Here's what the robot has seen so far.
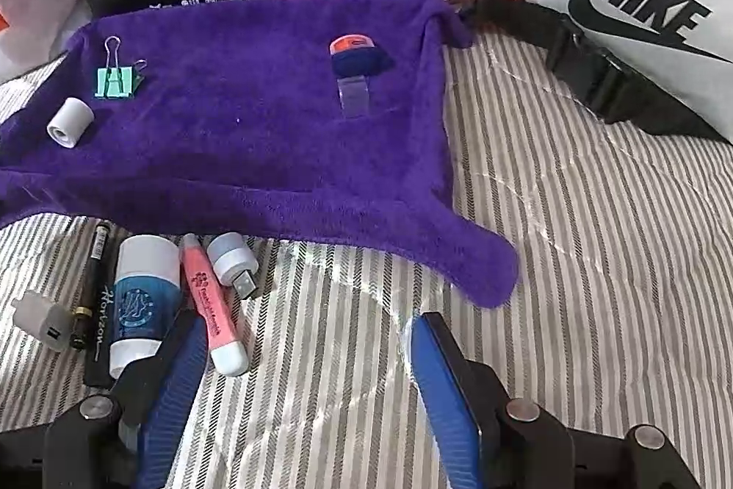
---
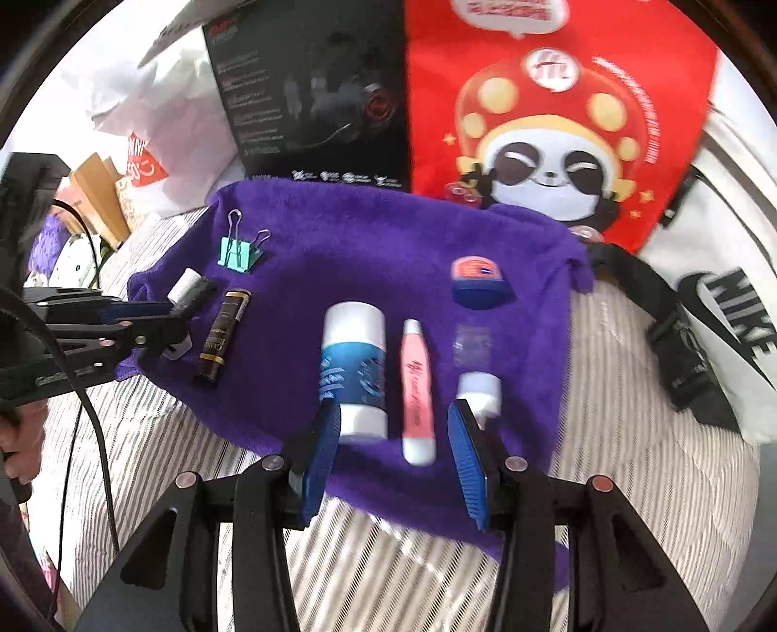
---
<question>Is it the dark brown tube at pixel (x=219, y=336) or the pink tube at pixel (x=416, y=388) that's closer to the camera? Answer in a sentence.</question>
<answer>The pink tube is in front.</answer>
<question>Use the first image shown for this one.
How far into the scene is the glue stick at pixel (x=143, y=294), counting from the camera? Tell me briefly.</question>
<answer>Close to 8.4 in.</answer>
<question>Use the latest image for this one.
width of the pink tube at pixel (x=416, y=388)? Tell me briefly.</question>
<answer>Somewhere near 0.7 in.</answer>
